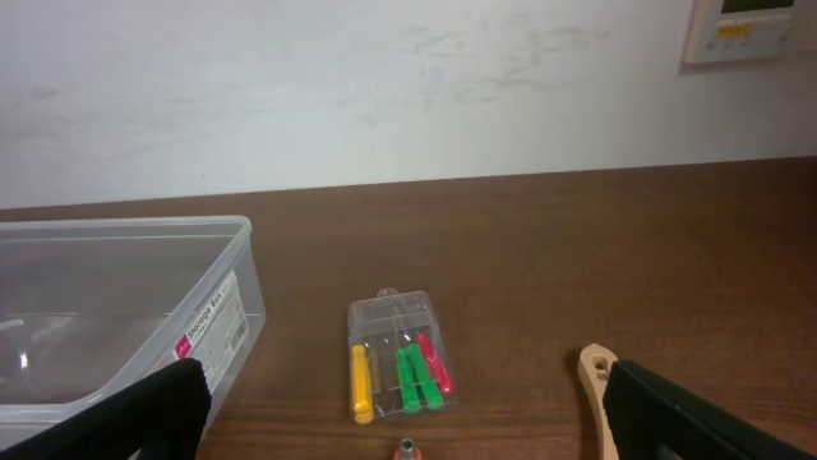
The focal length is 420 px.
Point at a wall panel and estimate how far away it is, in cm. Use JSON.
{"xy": [753, 27], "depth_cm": 48.7}
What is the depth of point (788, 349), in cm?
29.8
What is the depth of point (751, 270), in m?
0.378
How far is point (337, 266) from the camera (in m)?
0.442
